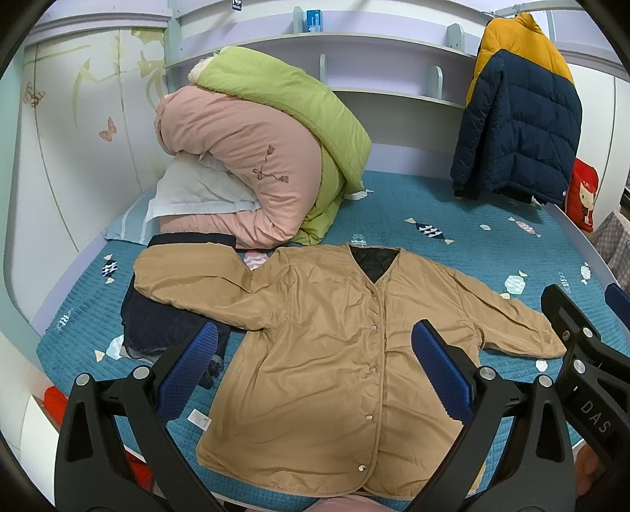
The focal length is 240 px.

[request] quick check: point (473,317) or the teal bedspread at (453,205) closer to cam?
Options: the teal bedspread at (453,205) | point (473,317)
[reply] point (473,317)
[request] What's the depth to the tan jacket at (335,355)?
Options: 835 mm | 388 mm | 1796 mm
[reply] 388 mm
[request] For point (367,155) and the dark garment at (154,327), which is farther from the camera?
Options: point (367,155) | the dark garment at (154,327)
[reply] point (367,155)
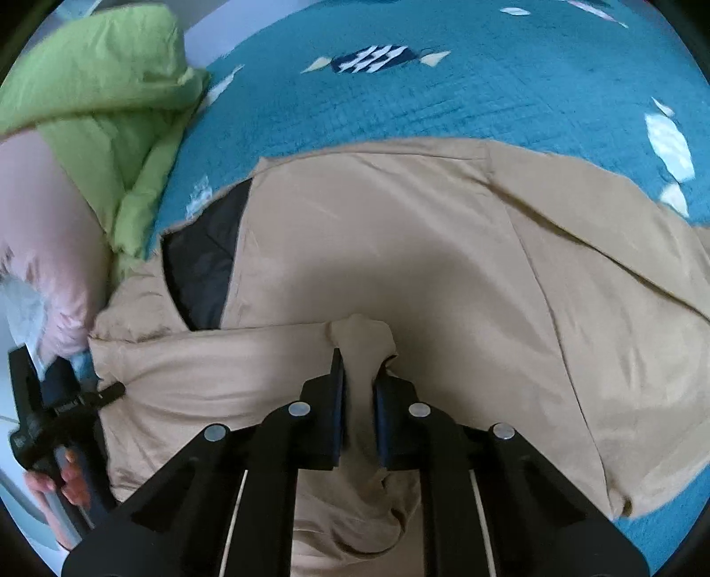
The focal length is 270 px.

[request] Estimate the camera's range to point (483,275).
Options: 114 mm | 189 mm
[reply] 114 mm
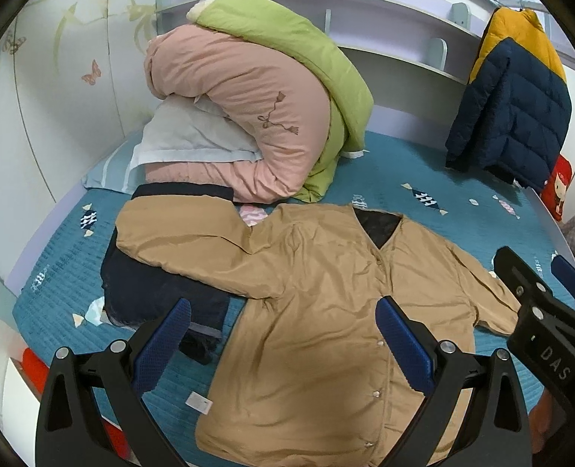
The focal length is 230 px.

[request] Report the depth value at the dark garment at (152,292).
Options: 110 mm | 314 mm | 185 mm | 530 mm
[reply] 314 mm
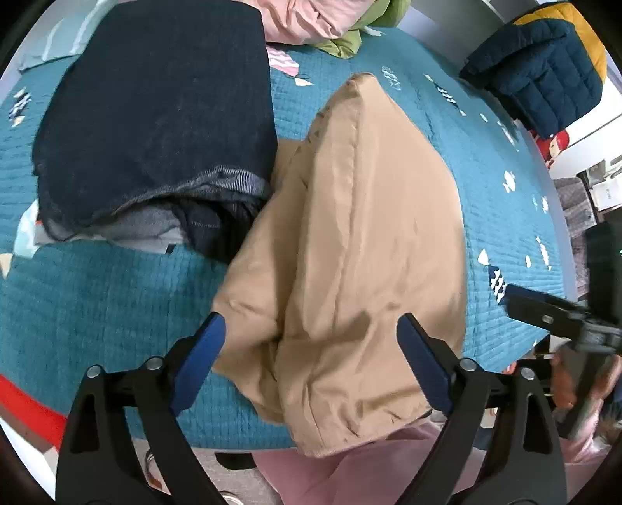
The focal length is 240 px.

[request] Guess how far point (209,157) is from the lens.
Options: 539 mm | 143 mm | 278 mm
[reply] 143 mm
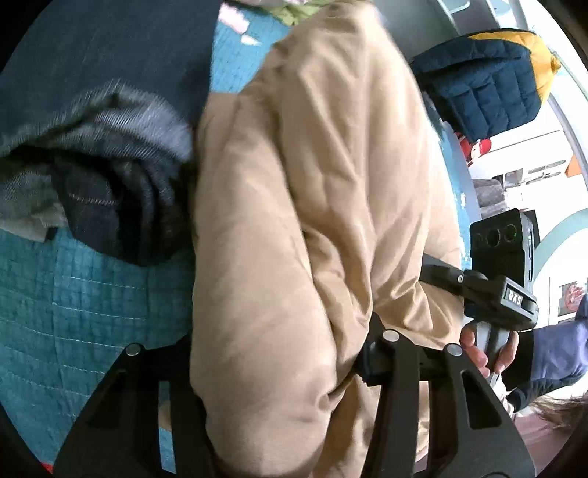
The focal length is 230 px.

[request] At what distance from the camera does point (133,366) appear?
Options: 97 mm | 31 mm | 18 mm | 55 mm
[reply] 55 mm
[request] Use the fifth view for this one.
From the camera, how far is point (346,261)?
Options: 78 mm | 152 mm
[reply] 78 mm
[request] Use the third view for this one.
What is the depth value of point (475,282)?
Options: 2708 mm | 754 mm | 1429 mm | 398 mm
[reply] 398 mm
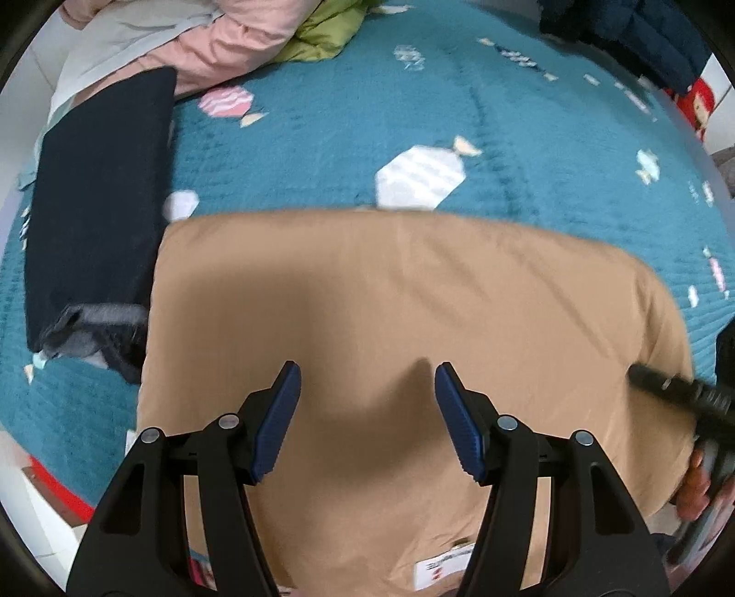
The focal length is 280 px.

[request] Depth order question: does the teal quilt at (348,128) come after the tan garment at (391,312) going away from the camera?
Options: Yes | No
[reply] Yes
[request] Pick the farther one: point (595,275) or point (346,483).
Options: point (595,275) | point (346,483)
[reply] point (595,275)
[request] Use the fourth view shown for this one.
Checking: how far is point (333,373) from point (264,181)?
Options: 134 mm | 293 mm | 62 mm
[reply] 134 mm
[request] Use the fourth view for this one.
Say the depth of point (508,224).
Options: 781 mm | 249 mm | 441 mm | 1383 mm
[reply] 441 mm
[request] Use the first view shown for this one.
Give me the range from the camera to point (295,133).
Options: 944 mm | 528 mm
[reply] 528 mm
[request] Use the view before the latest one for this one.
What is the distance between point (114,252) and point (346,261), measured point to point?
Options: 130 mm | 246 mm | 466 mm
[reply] 130 mm
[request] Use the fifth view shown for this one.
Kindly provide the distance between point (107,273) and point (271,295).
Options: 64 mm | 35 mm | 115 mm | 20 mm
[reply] 115 mm
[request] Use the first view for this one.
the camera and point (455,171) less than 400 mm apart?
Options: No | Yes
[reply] No
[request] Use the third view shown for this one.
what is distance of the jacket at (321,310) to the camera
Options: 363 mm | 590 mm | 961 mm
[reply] 363 mm
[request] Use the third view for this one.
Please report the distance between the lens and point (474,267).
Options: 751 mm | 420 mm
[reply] 420 mm
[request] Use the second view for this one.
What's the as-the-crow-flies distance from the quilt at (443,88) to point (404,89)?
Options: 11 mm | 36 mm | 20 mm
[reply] 36 mm
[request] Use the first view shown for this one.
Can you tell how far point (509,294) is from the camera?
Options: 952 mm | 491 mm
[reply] 491 mm
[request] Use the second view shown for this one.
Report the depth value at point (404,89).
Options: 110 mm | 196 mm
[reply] 196 mm
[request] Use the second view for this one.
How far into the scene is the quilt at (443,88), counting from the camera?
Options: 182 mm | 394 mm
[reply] 182 mm
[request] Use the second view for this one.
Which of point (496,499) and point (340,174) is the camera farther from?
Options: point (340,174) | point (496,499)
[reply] point (340,174)
